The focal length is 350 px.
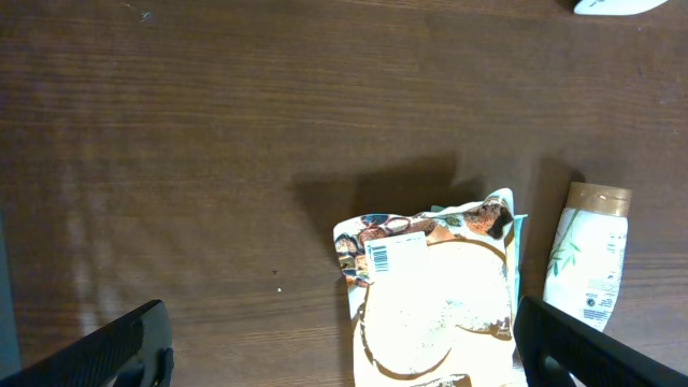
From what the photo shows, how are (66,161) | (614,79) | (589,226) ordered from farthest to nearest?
1. (614,79)
2. (589,226)
3. (66,161)

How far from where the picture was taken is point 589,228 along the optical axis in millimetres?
313

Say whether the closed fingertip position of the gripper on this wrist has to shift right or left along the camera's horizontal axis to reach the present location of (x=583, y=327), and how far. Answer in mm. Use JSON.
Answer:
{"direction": "right", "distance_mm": 54}

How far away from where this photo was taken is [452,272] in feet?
0.945

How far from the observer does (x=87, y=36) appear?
0.262 m

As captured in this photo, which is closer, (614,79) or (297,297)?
(297,297)

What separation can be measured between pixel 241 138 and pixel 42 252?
176mm

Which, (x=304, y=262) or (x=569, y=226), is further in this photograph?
(x=569, y=226)

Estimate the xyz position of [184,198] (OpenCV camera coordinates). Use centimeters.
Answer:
(-13.0, 0.2, 28.4)

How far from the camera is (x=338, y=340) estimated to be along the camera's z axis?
31.7 cm

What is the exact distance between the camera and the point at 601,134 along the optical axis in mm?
351

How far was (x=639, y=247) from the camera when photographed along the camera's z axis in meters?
0.370

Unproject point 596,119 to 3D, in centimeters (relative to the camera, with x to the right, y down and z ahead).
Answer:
(25.5, -7.7, 34.9)

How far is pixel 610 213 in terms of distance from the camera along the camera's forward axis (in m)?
0.305

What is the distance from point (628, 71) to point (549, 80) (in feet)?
0.302

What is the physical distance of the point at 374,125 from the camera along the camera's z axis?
30.8cm

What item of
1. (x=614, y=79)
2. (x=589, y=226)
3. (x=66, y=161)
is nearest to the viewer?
(x=66, y=161)

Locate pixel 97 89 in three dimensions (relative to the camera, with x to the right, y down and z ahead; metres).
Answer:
(-0.190, -0.082, 0.266)

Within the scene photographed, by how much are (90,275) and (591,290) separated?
1.428 ft

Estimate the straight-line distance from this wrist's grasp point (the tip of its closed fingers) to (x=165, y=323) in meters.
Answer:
0.048

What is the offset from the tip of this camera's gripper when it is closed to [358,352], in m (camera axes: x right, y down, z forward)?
(0.014, 0.103, 0.209)

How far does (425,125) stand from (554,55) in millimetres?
150

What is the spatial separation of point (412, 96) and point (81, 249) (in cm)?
30.1

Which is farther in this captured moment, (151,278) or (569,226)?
(569,226)

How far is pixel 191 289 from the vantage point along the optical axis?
0.952 feet

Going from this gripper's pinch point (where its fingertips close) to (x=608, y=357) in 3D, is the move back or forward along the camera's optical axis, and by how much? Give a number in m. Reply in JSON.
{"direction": "back", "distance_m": 0.029}

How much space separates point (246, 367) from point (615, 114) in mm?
433
